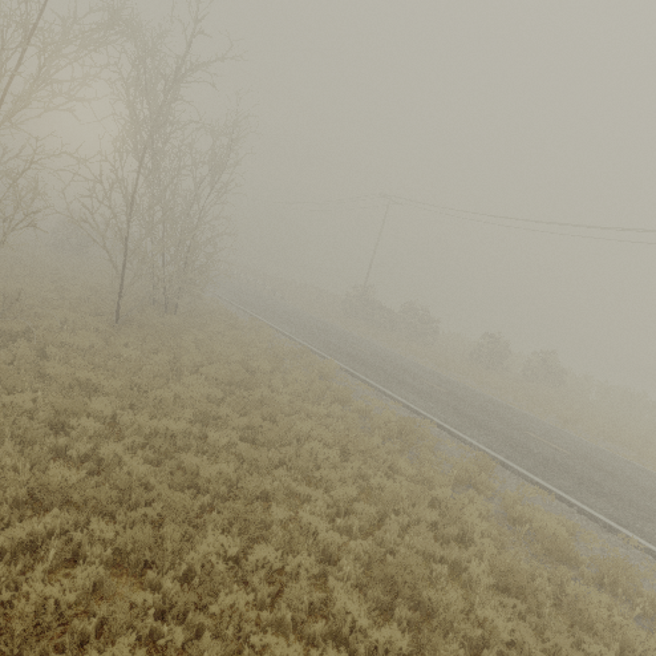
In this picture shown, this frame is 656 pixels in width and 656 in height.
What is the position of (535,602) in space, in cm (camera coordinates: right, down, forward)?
(337, 443, 667)

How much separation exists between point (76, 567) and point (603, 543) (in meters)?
10.6

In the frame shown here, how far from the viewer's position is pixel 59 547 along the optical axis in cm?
622

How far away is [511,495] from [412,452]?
2916mm

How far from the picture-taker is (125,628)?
5.15m

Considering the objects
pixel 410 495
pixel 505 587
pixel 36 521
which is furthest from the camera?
pixel 410 495

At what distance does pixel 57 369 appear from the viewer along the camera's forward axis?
11090 mm

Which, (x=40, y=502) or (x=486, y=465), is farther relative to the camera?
(x=486, y=465)

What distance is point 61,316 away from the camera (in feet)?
53.0

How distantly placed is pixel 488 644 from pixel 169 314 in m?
17.9

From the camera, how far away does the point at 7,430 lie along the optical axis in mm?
7820

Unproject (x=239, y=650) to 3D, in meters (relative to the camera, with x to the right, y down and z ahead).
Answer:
(-1.05, 3.92, 5.25)

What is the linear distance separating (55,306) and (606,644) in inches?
777

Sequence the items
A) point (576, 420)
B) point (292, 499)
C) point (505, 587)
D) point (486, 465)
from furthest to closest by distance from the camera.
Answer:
point (576, 420)
point (486, 465)
point (292, 499)
point (505, 587)

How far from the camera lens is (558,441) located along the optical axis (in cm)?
1591

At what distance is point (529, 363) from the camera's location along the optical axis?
29683mm

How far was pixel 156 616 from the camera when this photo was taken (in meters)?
5.44

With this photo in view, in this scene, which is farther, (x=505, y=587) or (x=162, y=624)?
(x=505, y=587)

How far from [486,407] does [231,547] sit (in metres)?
14.9

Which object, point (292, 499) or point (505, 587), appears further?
point (292, 499)
